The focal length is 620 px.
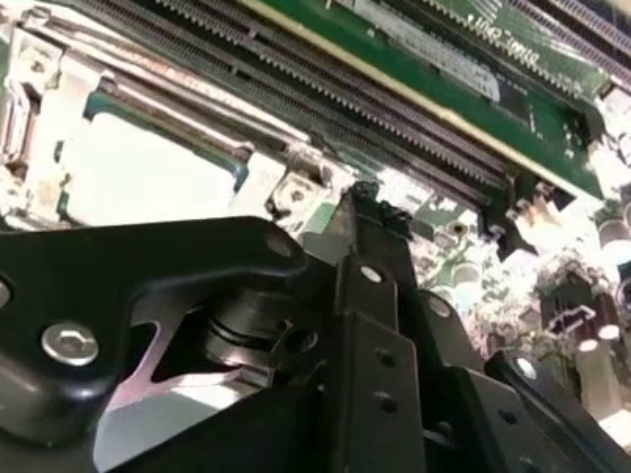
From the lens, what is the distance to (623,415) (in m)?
0.176

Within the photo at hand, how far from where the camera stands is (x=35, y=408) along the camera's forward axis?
67 millimetres

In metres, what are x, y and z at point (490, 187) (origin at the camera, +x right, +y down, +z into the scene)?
(0.044, -0.012, 0.157)

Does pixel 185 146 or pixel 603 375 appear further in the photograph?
pixel 603 375

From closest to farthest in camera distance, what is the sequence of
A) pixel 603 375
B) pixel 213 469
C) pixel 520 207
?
pixel 213 469 < pixel 520 207 < pixel 603 375

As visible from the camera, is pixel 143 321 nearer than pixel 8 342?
No

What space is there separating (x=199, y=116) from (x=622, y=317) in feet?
0.433

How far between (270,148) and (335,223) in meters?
0.026

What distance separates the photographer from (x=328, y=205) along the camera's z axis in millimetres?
164

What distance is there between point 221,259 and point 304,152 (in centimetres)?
6.3

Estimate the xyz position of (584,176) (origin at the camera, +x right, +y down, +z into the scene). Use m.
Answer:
(0.053, -0.012, 0.123)

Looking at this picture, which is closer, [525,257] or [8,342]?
[8,342]

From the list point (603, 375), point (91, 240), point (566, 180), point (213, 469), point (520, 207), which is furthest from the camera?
point (603, 375)

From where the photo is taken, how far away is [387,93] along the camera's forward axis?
0.140 m

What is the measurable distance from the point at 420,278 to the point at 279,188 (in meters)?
0.052

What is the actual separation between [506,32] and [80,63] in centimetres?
9.5

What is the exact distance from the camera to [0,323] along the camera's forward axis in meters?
0.070

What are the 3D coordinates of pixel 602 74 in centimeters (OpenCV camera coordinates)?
(6.2, -3.5, 13.5)

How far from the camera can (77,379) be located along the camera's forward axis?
0.068 m

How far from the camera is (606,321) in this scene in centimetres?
17.5

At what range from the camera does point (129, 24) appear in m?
0.139

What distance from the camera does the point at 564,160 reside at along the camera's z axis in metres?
0.121
